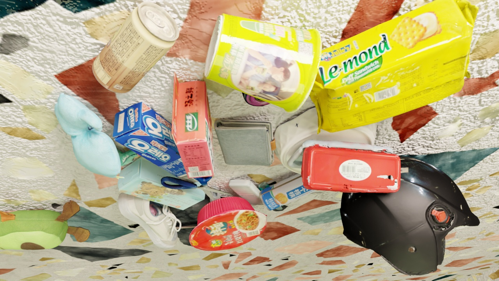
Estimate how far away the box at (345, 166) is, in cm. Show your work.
Endpoints: (289, 163), (400, 169)
True span ~ 20.8 cm
Span in pixels = sqrt((400 - 289)**2 + (169 - 163)**2) = 111 px
Focal length ~ 360 px
Depth = focal length * true span / span in pixels = 360 * 20.8 / 111 = 67.5 cm
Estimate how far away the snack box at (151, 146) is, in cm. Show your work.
Endpoints: (112, 132), (199, 183)
True span ~ 17.8 cm
Span in pixels = sqrt((199 - 112)**2 + (183 - 132)**2) = 101 px
Depth = focal length * true span / span in pixels = 360 * 17.8 / 101 = 63.4 cm
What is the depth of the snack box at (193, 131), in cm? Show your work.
Endpoints: (189, 80), (193, 178)
True span ~ 14.7 cm
Span in pixels = sqrt((193 - 189)**2 + (178 - 80)**2) = 98 px
Depth = focal length * true span / span in pixels = 360 * 14.7 / 98 = 54.0 cm
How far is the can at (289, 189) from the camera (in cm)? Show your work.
Endpoints: (262, 203), (302, 183)
True span ~ 10.4 cm
Span in pixels = sqrt((302 - 262)**2 + (203 - 183)**2) = 45 px
Depth = focal length * true span / span in pixels = 360 * 10.4 / 45 = 83.2 cm
